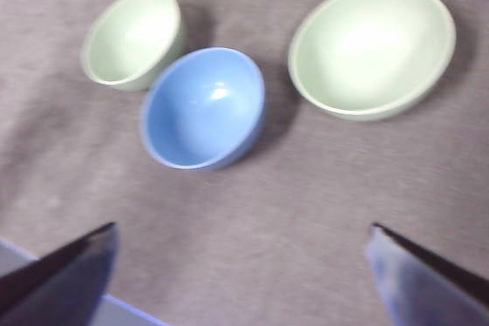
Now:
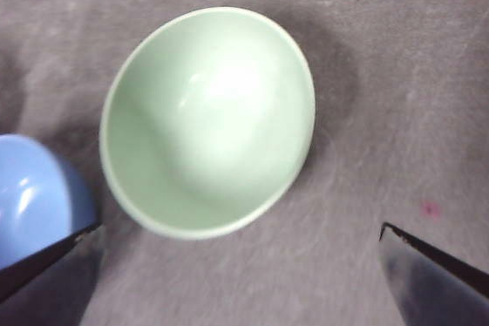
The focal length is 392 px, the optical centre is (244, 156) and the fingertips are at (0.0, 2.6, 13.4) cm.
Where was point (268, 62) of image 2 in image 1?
[417, 24]
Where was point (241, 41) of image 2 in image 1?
[400, 8]
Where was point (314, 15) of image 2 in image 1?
[450, 5]
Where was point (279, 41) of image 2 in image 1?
[433, 6]
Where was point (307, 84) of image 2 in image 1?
[447, 38]
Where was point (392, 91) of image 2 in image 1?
out of view
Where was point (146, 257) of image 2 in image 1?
[291, 148]
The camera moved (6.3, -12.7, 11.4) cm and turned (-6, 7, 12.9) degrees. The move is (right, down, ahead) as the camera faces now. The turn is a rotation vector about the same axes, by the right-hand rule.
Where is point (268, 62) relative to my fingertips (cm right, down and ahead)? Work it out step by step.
Match in image 1: (417, 24)
Lens distortion: small
Without the rotation = (417, 24) rotated by (6, -7, -12.9) degrees = (331, -48)
Shift in y = -48 - 62 = -110 px
Pixels from centre = -48 - 156 = -204 px
Depth = (focal length * move down - pixels from centre * move ahead) / shift = (392 * (-12.7) - (-204) * 11.4) / (-110) = (-4978.4 - (-2325.6)) / (-110) = -2652.8 / (-110) = 24.1 cm
Right of the camera = (x - centre x) * depth / focal length = (268 - 244) * 24.1 / 392 = 1.5 cm
Down from the camera = (y - centre y) * depth / focal length = (62 - 156) * 24.1 / 392 = -5.8 cm
From the fingertips = (right, down, depth) - fingertips = (1.5, -5.8, 24.1) - (0.0, 2.6, 13.4) = (1.5, -8.4, 10.7) cm
If I closed now, would that point be between the fingertips? no
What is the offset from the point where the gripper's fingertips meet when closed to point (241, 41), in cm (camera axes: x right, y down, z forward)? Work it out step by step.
Match in image 1: (400, 8)
Lens distortion: small
Without the rotation = (400, 8) rotated by (6, -7, -12.9) degrees = (312, -61)
Shift in y = -61 - 41 = -102 px
Pixels from centre = -61 - 156 = -217 px
Depth = (focal length * move down - pixels from centre * move ahead) / shift = (392 * (-12.7) - (-217) * 11.4) / (-102) = (-4978.4 - (-2473.8)) / (-102) = -2504.6 / (-102) = 24.6 cm
Right of the camera = (x - centre x) * depth / focal length = (241 - 244) * 24.6 / 392 = -0.2 cm
Down from the camera = (y - centre y) * depth / focal length = (41 - 156) * 24.6 / 392 = -7.2 cm
From the fingertips = (right, down, depth) - fingertips = (-0.2, -7.2, 24.6) - (0.0, 2.6, 13.4) = (-0.2, -9.8, 11.2) cm
If I closed now, would that point be between the fingertips? no
